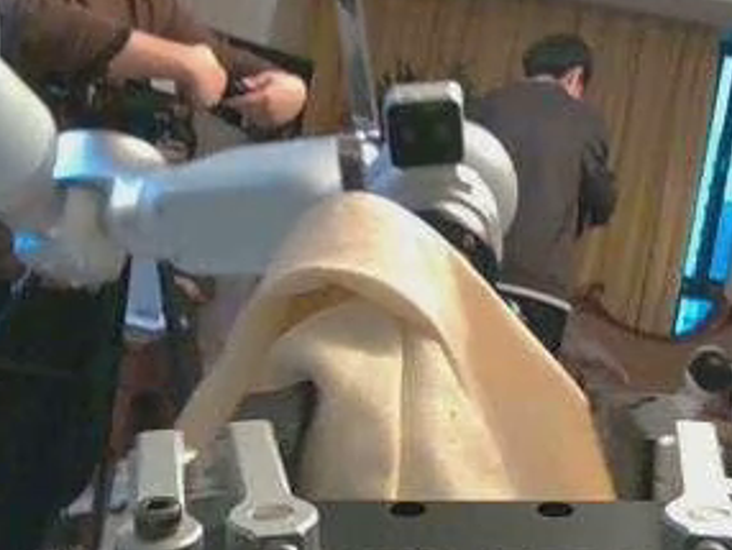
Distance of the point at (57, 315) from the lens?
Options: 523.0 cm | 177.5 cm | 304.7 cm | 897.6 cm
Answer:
177.5 cm
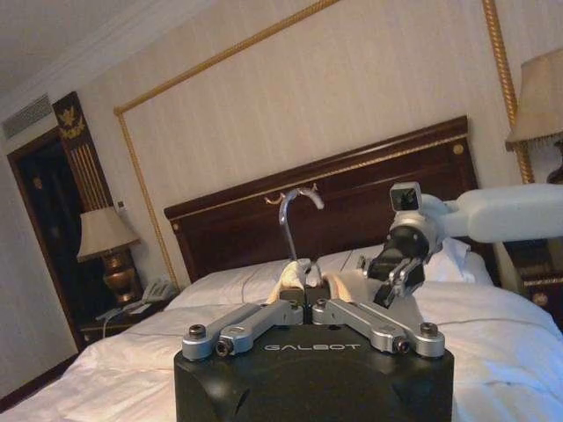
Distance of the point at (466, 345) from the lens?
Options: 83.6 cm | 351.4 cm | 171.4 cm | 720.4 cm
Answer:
83.6 cm
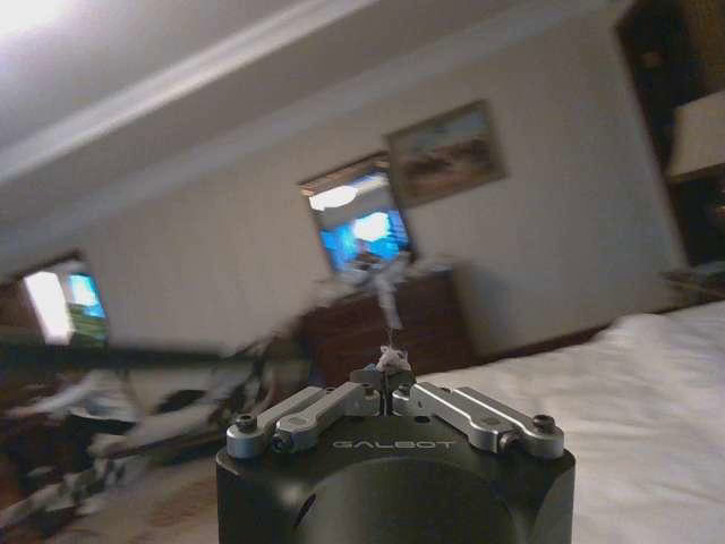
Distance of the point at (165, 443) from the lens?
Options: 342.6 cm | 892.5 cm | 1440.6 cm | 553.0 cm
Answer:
342.6 cm
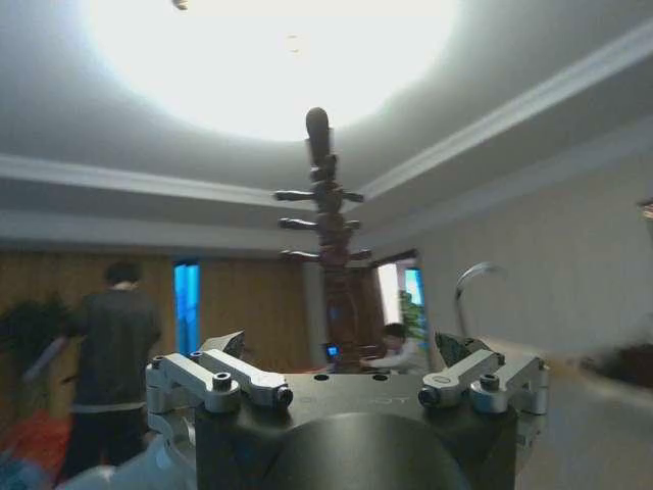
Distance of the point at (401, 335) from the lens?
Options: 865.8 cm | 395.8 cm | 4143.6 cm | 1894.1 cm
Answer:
395.8 cm
